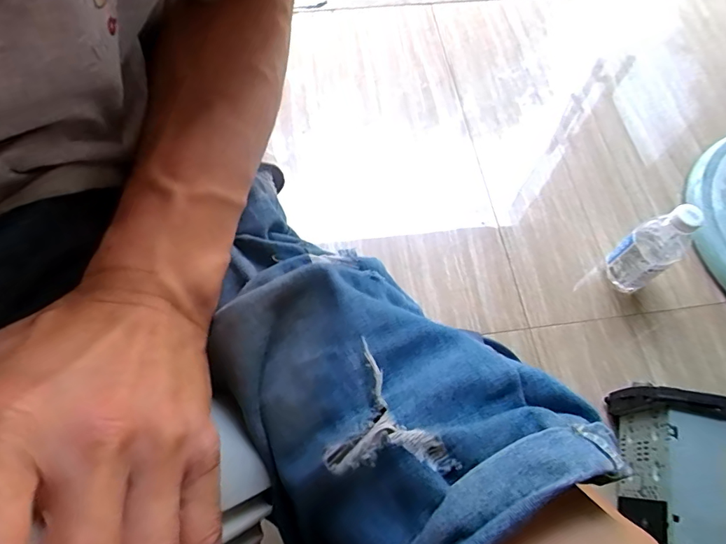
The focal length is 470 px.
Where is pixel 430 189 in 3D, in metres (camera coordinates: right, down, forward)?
(0.105, -0.130, 0.745)

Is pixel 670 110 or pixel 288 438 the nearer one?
pixel 288 438

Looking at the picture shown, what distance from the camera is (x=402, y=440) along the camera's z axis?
0.19m

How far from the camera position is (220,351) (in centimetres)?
23.4

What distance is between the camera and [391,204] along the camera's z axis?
2.515ft

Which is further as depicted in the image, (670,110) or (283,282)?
(670,110)

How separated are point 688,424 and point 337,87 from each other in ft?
2.31

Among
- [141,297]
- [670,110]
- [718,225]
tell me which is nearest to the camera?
[141,297]

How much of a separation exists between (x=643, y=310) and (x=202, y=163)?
627mm

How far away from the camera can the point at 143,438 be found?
0.545 feet

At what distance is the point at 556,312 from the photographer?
0.65m

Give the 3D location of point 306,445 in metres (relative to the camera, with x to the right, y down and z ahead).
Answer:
(-0.026, 0.079, 0.216)

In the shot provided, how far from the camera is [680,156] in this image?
72.1cm

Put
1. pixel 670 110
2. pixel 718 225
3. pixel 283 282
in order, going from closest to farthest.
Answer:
pixel 283 282 → pixel 718 225 → pixel 670 110

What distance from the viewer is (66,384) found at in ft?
0.53

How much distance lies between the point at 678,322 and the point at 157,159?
68.6cm

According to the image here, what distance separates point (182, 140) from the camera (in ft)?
0.78

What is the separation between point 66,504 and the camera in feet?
0.48

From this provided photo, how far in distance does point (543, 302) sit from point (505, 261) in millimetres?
77

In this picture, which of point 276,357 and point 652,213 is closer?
point 276,357

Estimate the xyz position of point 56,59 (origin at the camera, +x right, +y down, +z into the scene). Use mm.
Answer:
(-125, -86, 193)

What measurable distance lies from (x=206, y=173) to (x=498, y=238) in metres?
0.54

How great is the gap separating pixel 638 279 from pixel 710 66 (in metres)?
0.40
